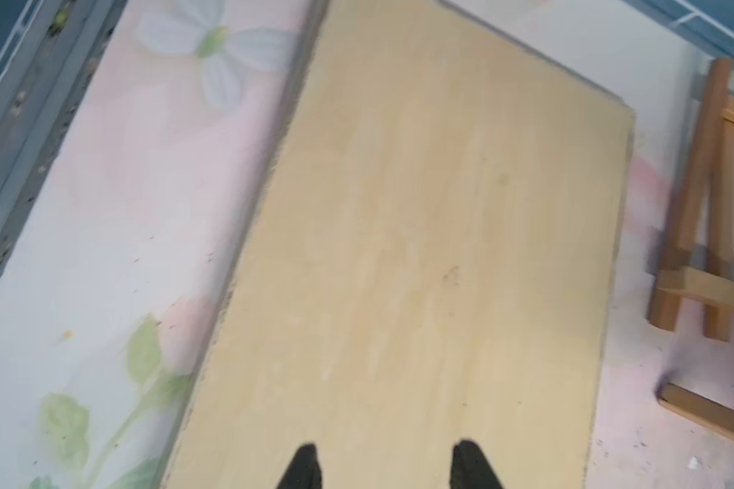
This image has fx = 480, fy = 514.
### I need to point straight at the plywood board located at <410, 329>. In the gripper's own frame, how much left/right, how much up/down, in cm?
1.7 cm to the right and 16.8 cm down

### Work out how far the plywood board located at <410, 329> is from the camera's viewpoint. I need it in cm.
approx. 35.7 cm

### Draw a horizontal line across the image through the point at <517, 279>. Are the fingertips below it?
yes

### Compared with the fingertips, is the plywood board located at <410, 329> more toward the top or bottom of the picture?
top

